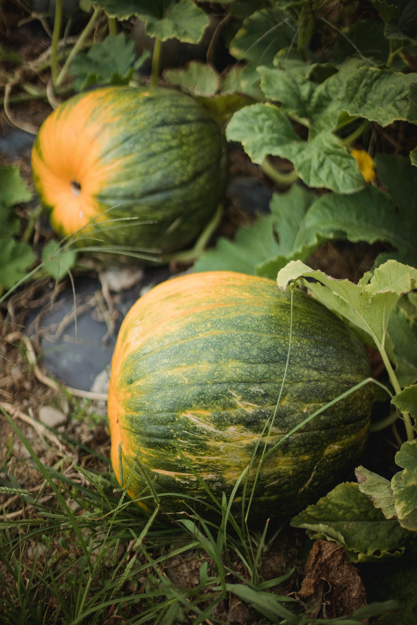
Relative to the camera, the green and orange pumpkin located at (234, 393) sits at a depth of 0.518 meters.
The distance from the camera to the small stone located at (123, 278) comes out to 0.818 meters.
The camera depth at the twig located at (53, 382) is 0.739 meters.
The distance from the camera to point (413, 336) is 0.602 meters.
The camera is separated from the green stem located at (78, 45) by 0.839 meters.
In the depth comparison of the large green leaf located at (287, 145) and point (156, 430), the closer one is point (156, 430).
